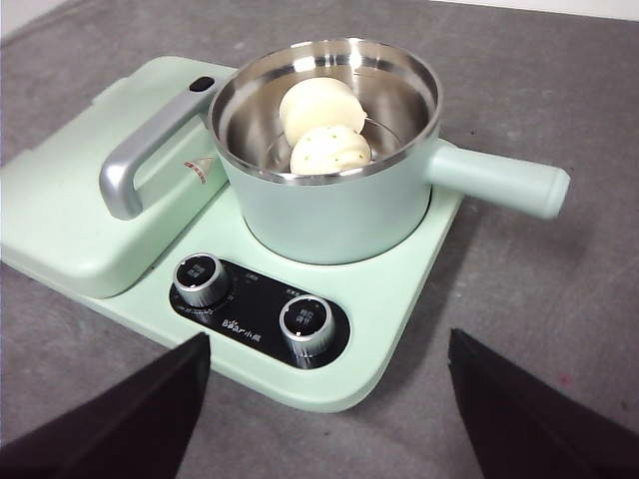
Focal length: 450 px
<question>How do the point at [490, 94] and the straight side handle near [498, 179] compare, which is closer to the camera?</question>
<answer>the straight side handle near [498, 179]</answer>
<question>How do the smooth bun near [318, 103] and the small steamer near [338, 206] compare, which is closer to the camera?</question>
<answer>the small steamer</answer>
<question>How do the point at [389, 314] and the point at [60, 374] compare, which is closer to the camera?</question>
<answer>the point at [389, 314]</answer>
<question>How do the point at [265, 452] and the point at [500, 270] compare, which is closer to the camera?</question>
<answer>the point at [265, 452]</answer>
<question>How far does the point at [74, 291] lie from the point of view of this shot?</question>
<answer>0.326 m</answer>
<question>How far is it from the straight side handle near [498, 179] over to the smooth bun near [318, 103]?</question>
<answer>0.141 m</answer>
<question>How long would a straight line from the point at [60, 374] to the small steamer near [338, 206] be?</question>
<answer>0.258 m</answer>
